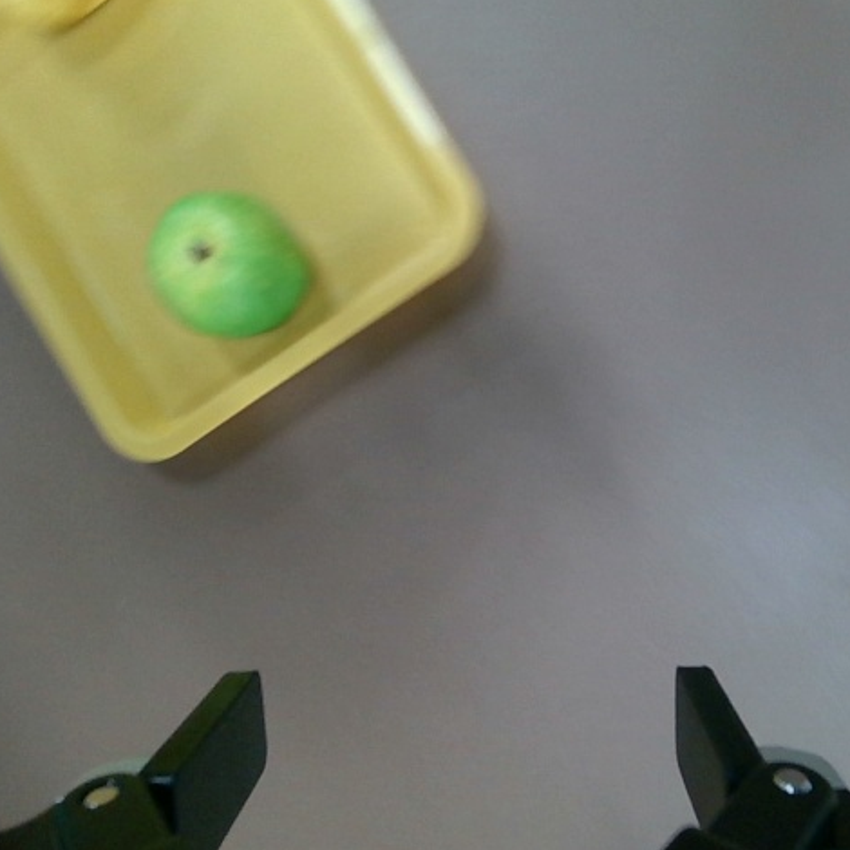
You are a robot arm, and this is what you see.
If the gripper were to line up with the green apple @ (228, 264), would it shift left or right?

left

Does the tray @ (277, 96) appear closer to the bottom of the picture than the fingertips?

nope

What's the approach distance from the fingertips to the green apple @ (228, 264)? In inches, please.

about 8.2 inches

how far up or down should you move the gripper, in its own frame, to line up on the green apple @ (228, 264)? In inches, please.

up: 4.7 inches

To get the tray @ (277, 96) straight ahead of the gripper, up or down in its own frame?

up

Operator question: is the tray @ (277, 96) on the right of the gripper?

nope

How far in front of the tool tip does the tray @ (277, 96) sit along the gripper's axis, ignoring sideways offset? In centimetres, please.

about 28.3 centimetres

